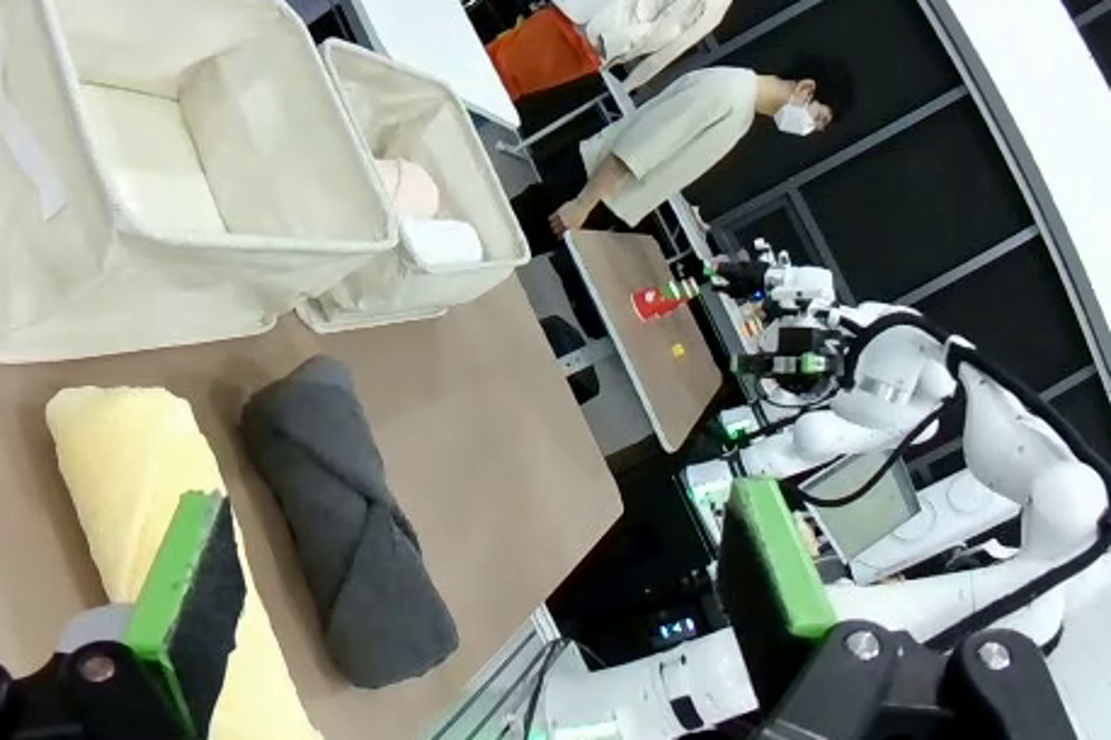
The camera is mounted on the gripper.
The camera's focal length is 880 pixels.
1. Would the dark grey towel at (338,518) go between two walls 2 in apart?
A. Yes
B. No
B.
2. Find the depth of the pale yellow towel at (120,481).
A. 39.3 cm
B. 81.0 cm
A.
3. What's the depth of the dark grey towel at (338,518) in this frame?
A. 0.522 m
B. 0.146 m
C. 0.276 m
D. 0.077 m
A.
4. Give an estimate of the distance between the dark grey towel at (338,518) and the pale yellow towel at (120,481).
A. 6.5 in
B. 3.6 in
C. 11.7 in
A.
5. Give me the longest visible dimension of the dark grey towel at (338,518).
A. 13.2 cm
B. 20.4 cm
B.
